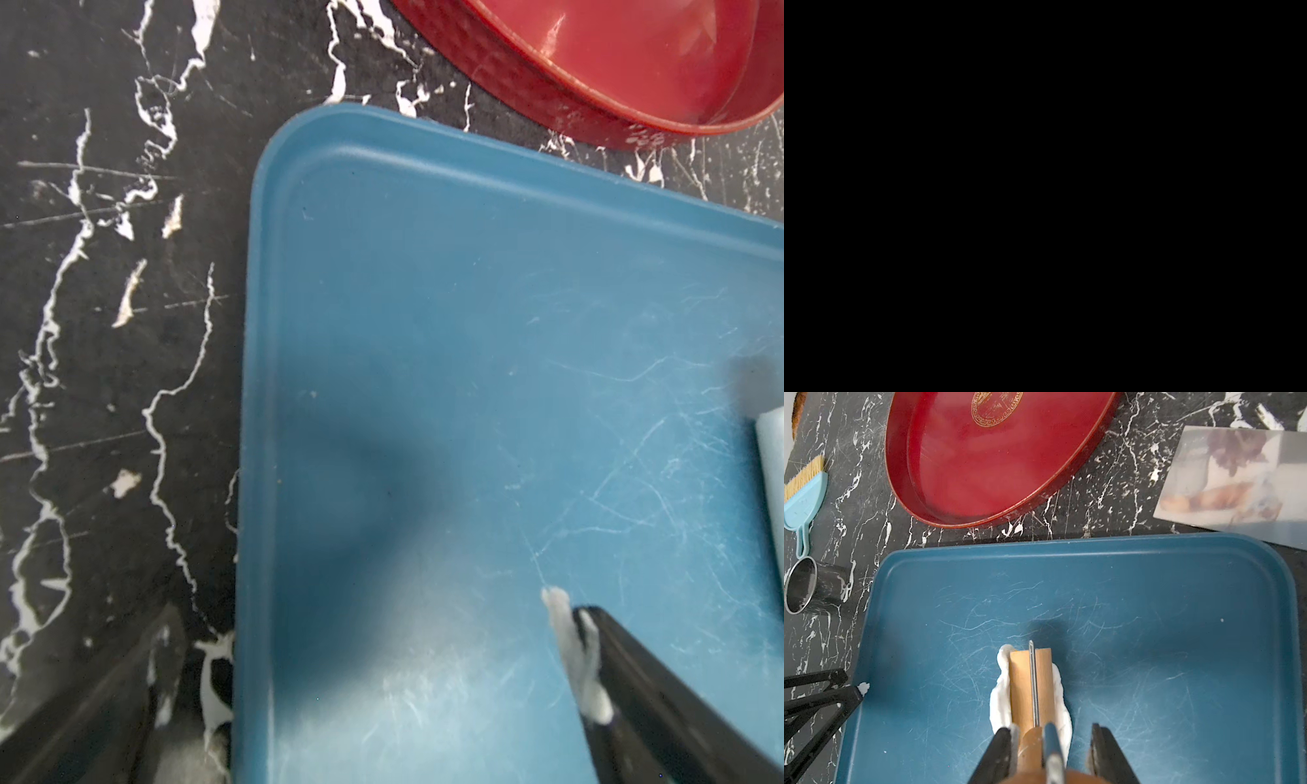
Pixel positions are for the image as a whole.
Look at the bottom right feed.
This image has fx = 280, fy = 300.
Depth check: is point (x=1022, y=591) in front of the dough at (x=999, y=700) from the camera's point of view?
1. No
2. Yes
1.
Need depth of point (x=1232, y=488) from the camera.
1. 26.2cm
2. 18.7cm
2.
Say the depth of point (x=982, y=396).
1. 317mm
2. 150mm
1.
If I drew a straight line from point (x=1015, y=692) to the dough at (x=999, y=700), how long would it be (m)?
0.016m
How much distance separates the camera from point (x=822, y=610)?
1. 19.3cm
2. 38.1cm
2.
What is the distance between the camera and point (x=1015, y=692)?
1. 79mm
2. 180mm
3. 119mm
2.
